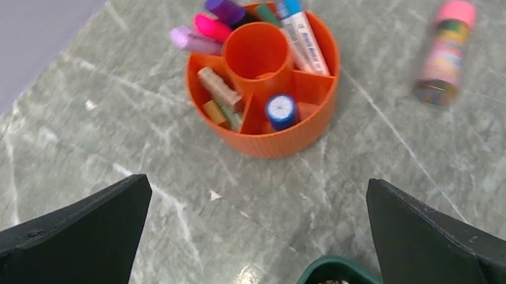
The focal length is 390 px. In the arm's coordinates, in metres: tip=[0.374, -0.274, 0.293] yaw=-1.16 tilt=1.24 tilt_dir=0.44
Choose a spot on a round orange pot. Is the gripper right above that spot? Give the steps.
Round orange pot: at (274, 138)
Going straight down, the gripper lands at: (289, 247)
Error right in the image: about -0.010 m
Error up in the image: about 0.089 m
Image right, in the arm's axes = (cos(yaw), sin(yaw)) = (cos(-1.16), sin(-1.16)) = (0.399, -0.917)
Image up, in the arm's axes = (-sin(yaw), cos(yaw)) = (0.917, 0.399)
Move = error right * image right + error up * image up = -0.010 * (0.399, -0.917) + 0.089 * (0.917, 0.399) = (0.078, 0.045) m
Goal = tip + move = (0.374, -0.274) + (0.078, 0.045) = (0.452, -0.229) m
Distance to move = sqrt(0.078^2 + 0.045^2) = 0.090 m
Lined up (within 0.02 m)? 0.090 >= 0.02, so no
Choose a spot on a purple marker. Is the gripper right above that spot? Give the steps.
Purple marker: at (223, 7)
Going straight down, the gripper lands at: (289, 247)
Error right in the image: about -0.057 m
Error up in the image: about 0.208 m
Image right, in the arm's axes = (cos(yaw), sin(yaw)) = (cos(-1.16), sin(-1.16)) = (0.399, -0.917)
Image up, in the arm's axes = (-sin(yaw), cos(yaw)) = (0.917, 0.399)
Move = error right * image right + error up * image up = -0.057 * (0.399, -0.917) + 0.208 * (0.917, 0.399) = (0.168, 0.135) m
Goal = tip + move = (0.374, -0.274) + (0.168, 0.135) = (0.542, -0.139) m
Distance to move = sqrt(0.168^2 + 0.135^2) = 0.216 m
Lined up (within 0.02 m)? 0.216 >= 0.02, so no
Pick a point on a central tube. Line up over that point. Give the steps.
Central tube: at (257, 55)
Going straight down, the gripper lands at: (289, 247)
Error right in the image: about -0.028 m
Error up in the image: about 0.177 m
Image right, in the arm's axes = (cos(yaw), sin(yaw)) = (cos(-1.16), sin(-1.16)) = (0.399, -0.917)
Image up, in the arm's axes = (-sin(yaw), cos(yaw)) = (0.917, 0.399)
Move = error right * image right + error up * image up = -0.028 * (0.399, -0.917) + 0.177 * (0.917, 0.399) = (0.151, 0.096) m
Goal = tip + move = (0.374, -0.274) + (0.151, 0.096) = (0.525, -0.178) m
Distance to move = sqrt(0.151^2 + 0.096^2) = 0.179 m
Lined up before moving (within 0.02 m)? 0.179 >= 0.02, so no
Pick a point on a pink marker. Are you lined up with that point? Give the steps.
Pink marker: at (212, 27)
Going straight down, the gripper lands at: (289, 247)
Error right in the image: about -0.067 m
Error up in the image: about 0.189 m
Image right, in the arm's axes = (cos(yaw), sin(yaw)) = (cos(-1.16), sin(-1.16)) = (0.399, -0.917)
Image up, in the arm's axes = (-sin(yaw), cos(yaw)) = (0.917, 0.399)
Move = error right * image right + error up * image up = -0.067 * (0.399, -0.917) + 0.189 * (0.917, 0.399) = (0.147, 0.137) m
Goal = tip + move = (0.374, -0.274) + (0.147, 0.137) = (0.521, -0.137) m
Distance to move = sqrt(0.147^2 + 0.137^2) = 0.201 m
Lined up (within 0.02 m)? 0.201 >= 0.02, so no
